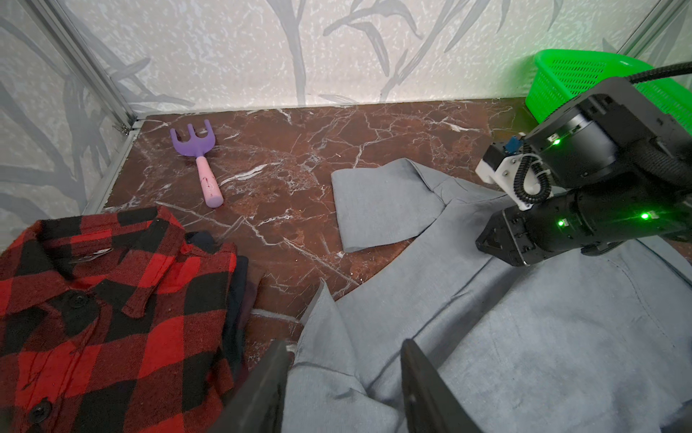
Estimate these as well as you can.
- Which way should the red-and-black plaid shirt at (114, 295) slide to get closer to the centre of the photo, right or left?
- Right.
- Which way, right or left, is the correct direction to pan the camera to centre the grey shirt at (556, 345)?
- Right.
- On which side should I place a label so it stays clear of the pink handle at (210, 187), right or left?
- Right.
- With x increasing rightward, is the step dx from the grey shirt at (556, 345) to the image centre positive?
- No.
